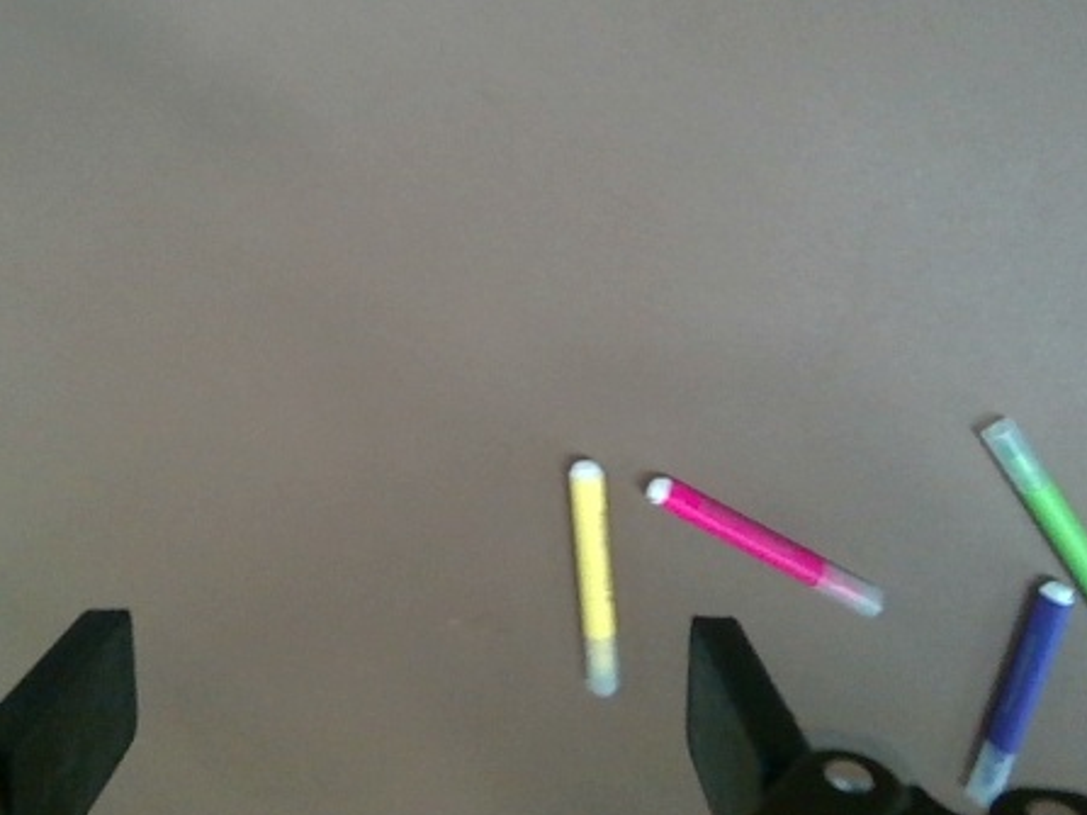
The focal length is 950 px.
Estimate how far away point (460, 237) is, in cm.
45.5
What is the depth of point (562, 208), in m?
0.45
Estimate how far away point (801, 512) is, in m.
0.47
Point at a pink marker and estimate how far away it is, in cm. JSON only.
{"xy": [689, 504], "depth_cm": 47.3}
